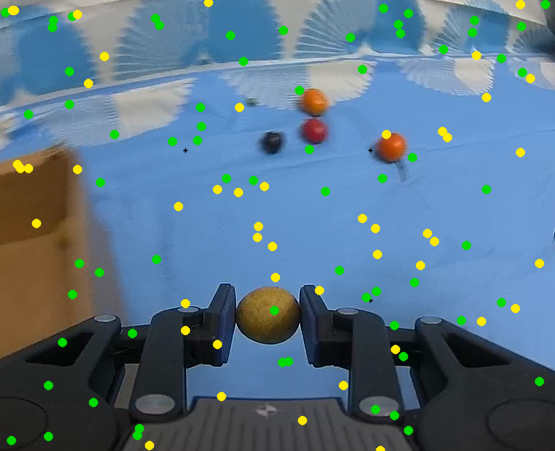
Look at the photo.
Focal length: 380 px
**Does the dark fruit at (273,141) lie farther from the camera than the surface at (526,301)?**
Yes.

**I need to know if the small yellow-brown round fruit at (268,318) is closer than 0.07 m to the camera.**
No.

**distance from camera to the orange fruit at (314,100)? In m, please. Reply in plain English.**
0.502 m from the camera.

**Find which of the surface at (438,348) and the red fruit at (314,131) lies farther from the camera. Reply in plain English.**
The red fruit at (314,131) lies farther out.

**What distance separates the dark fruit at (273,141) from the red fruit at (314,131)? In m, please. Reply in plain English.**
About 0.058 m.

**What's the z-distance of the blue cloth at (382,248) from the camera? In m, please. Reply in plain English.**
Around 0.395 m.

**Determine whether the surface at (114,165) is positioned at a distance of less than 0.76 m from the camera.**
Yes.

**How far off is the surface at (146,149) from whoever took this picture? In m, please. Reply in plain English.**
Looks like 0.461 m.

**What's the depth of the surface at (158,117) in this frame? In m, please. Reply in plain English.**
Roughly 0.491 m from the viewpoint.

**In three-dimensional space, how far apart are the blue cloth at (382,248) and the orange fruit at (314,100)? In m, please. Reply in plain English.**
About 0.232 m apart.

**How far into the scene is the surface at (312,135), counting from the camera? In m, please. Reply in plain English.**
The surface at (312,135) sits about 0.476 m away.

